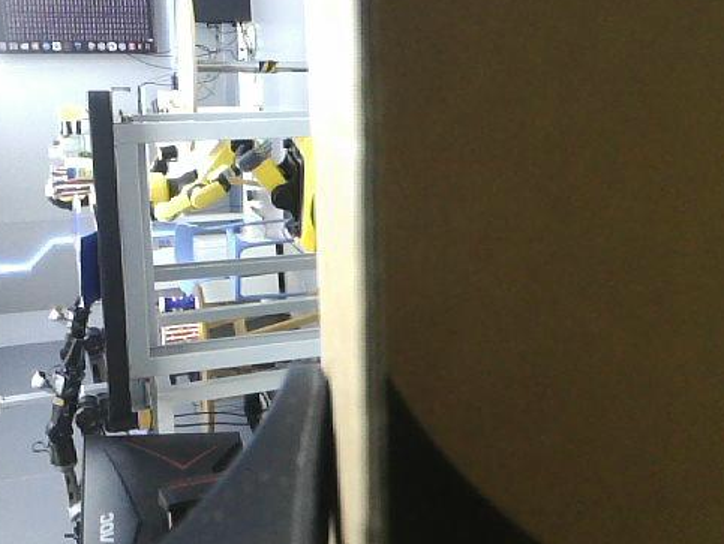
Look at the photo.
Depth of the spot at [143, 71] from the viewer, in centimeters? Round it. approx. 509 centimeters
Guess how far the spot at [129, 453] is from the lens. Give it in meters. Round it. approx. 2.06 meters
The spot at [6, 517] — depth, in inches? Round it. approx. 152 inches
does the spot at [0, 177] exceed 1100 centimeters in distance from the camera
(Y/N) N
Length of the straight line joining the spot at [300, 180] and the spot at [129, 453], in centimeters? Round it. approx. 171 centimeters
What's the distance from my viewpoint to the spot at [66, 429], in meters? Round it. approx. 2.30 meters
